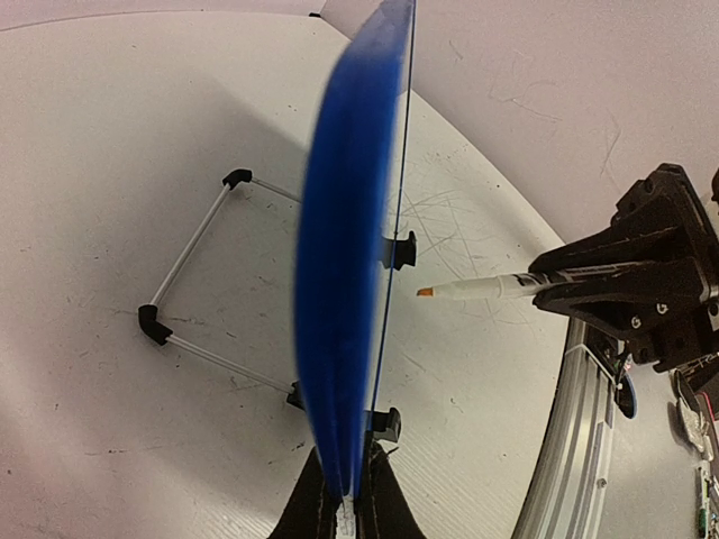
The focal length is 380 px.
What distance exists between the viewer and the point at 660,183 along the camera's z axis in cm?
14.5

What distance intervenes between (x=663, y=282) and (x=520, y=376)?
247 mm

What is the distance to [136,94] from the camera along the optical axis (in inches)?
11.86

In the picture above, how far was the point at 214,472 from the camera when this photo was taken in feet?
0.571

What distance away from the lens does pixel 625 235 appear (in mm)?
141

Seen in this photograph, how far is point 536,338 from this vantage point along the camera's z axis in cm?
39.9

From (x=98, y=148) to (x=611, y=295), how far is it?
1.135 feet

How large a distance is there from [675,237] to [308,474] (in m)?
0.183

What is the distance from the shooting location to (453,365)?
30.8cm

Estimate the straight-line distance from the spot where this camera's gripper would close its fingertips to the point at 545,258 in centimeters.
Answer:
11.6

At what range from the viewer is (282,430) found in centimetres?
20.8

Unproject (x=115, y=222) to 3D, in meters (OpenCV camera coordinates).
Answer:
(-0.159, -0.027, 0.225)

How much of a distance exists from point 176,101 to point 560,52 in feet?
2.017

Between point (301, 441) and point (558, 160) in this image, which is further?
point (558, 160)

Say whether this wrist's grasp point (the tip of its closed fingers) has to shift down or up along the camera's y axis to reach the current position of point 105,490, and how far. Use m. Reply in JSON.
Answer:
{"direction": "down", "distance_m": 0.061}

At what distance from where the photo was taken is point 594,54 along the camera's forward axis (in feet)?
1.631

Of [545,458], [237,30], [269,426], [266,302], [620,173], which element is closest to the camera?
[269,426]

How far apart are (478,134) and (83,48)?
645 millimetres

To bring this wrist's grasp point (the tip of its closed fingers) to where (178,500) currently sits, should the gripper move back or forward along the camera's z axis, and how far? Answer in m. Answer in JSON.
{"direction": "forward", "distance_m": 0.062}

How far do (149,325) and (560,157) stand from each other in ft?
2.223

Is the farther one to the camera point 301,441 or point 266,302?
point 266,302

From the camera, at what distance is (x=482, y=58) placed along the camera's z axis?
0.616m

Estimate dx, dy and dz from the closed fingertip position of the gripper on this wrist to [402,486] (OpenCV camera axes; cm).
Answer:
(3.5, 9.6, 12.8)

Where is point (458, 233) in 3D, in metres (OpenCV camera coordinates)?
(0.127, -0.035, 0.434)

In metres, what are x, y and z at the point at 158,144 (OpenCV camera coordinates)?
(-0.160, -0.099, 0.283)

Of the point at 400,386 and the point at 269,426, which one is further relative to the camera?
the point at 400,386

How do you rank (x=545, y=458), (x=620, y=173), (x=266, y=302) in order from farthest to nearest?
(x=620, y=173), (x=545, y=458), (x=266, y=302)
